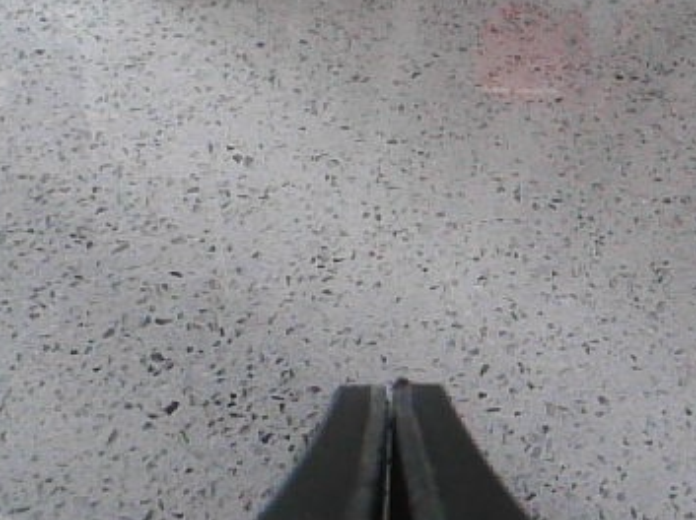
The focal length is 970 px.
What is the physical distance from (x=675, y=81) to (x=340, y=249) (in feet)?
0.466

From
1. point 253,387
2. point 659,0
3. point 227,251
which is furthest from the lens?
point 659,0

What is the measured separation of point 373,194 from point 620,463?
10.2 centimetres

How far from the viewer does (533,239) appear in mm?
284

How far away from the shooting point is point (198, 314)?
0.254 metres

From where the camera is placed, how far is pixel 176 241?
26.6cm

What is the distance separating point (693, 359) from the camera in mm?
266

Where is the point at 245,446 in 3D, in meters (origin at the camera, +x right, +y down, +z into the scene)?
(-0.025, 0.045, 0.237)

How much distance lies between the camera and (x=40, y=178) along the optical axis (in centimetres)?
27.2

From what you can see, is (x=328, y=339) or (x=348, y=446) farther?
(x=328, y=339)

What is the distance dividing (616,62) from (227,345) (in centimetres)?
17.4

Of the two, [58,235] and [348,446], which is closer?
[348,446]

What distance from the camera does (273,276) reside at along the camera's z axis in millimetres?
264

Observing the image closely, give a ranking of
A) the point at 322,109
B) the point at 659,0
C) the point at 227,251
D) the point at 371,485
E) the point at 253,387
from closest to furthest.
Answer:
the point at 371,485, the point at 253,387, the point at 227,251, the point at 322,109, the point at 659,0

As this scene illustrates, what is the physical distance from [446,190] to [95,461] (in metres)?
0.125

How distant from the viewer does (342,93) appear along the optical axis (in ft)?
1.000

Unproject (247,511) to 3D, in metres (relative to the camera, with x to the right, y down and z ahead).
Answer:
(-0.023, 0.058, 0.227)

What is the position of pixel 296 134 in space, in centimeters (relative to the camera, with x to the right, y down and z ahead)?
(-1.6, -3.8, 29.3)

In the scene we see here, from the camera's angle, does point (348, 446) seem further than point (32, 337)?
No

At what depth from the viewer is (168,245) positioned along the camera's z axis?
0.265 meters

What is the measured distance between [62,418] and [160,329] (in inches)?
1.25

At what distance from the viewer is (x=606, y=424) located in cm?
25.0

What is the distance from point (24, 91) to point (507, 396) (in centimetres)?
16.4
